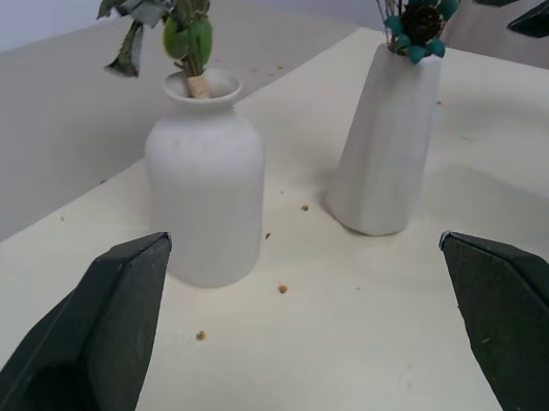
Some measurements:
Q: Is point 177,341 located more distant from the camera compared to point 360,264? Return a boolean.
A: False
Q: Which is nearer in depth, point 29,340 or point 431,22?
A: Point 29,340.
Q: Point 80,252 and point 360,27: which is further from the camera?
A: Point 360,27.
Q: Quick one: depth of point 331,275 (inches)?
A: 12.1 inches.
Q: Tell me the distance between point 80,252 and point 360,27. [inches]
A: 27.0 inches.
